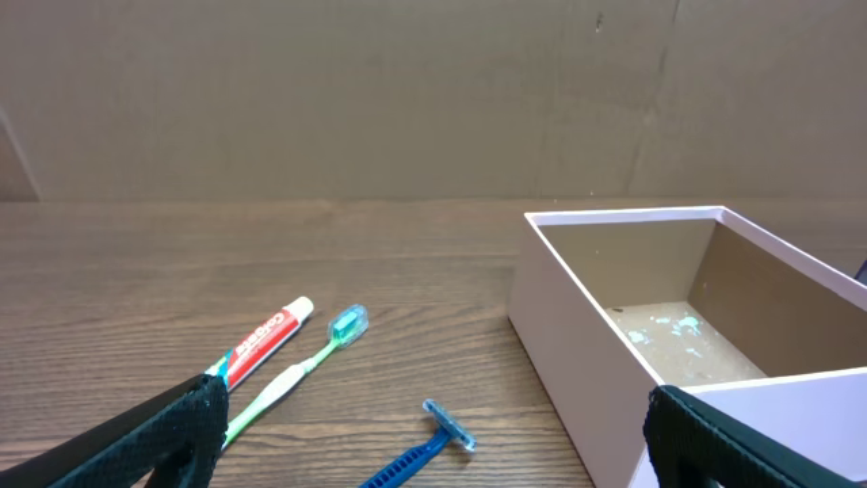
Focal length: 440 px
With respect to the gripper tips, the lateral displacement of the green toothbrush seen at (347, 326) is 0.070 metres to the left.
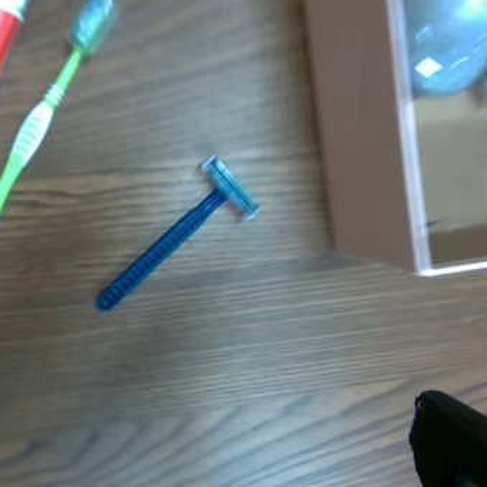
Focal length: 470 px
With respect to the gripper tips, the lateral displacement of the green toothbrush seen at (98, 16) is 0.055 metres to the left.
